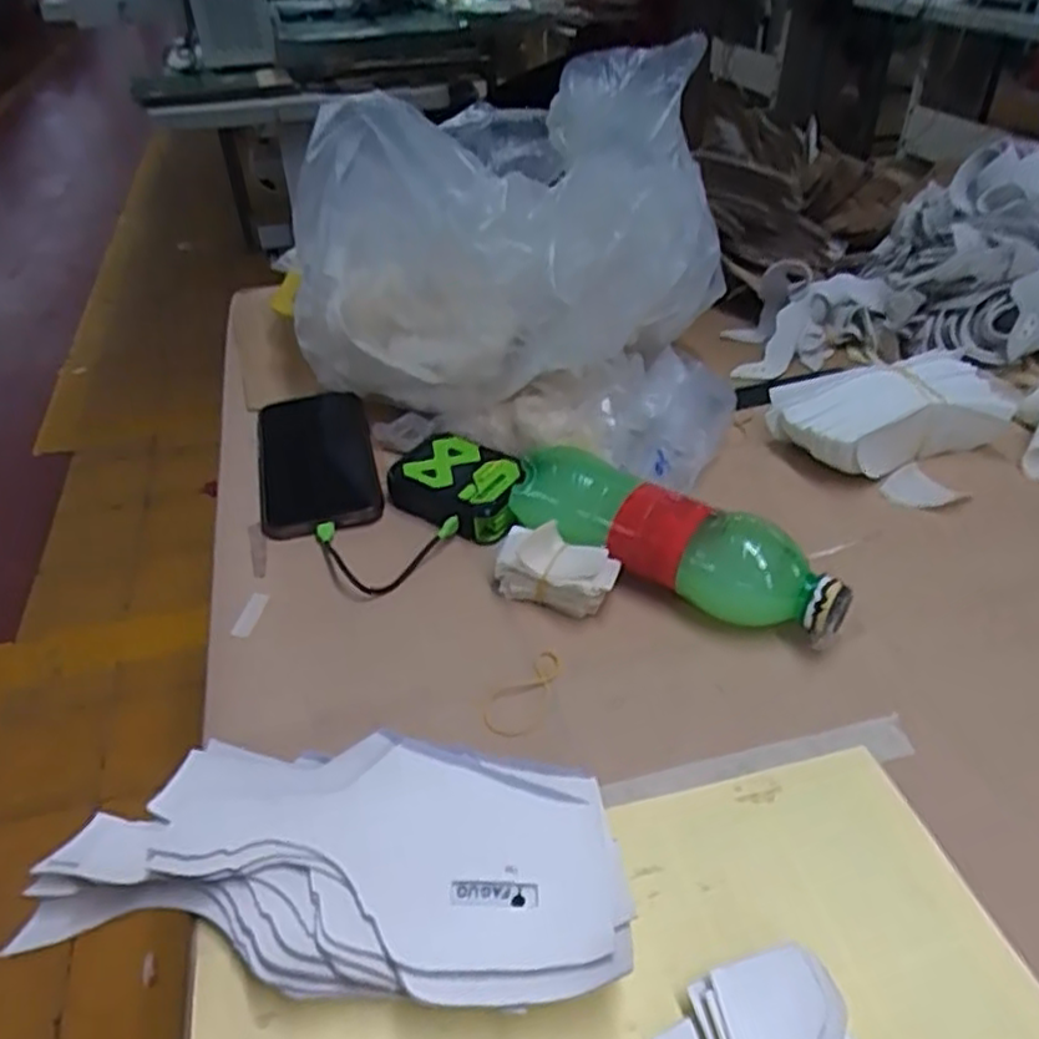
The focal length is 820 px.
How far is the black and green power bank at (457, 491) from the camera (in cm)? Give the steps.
Opposite edges: (389, 468), (518, 521)
Real span ~ 9.4 cm
Span in the image = sqrt((518 - 389)**2 + (521 - 468)**2) = 139 px
Depth = focal length * real span / span in the image = 820 * 9.4 / 139 = 55.5 cm
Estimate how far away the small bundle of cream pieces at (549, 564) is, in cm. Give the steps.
Opposite edges: (498, 552), (615, 585)
Real span ~ 7.1 cm
Span in the image = sqrt((615 - 498)**2 + (585 - 552)**2) = 122 px
Depth = focal length * real span / span in the image = 820 * 7.1 / 122 = 47.7 cm
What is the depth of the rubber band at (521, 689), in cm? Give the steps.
Opposite edges: (484, 725), (560, 663)
Real span ~ 5.2 cm
Span in the image = sqrt((560 - 484)**2 + (725 - 663)**2) = 98 px
Depth = focal length * real span / span in the image = 820 * 5.2 / 98 = 43.5 cm
